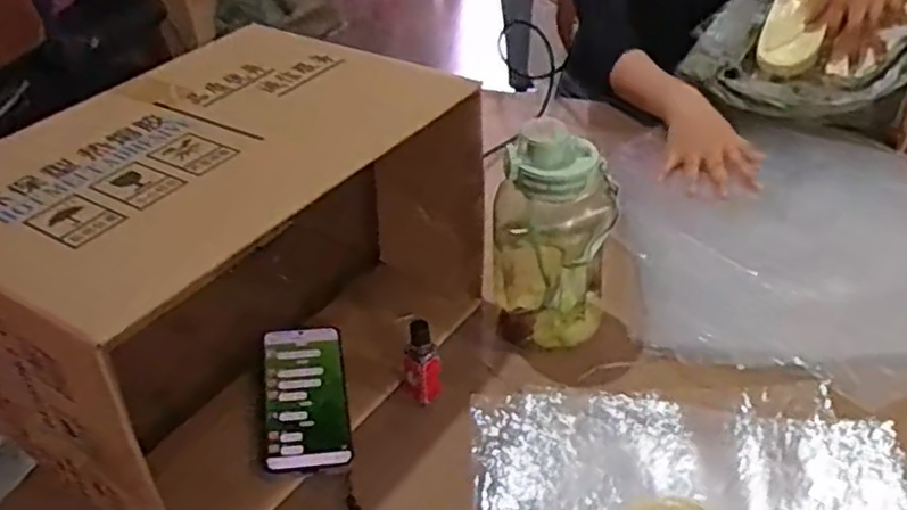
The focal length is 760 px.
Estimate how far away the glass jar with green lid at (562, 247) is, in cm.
71.3
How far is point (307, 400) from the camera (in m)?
0.676
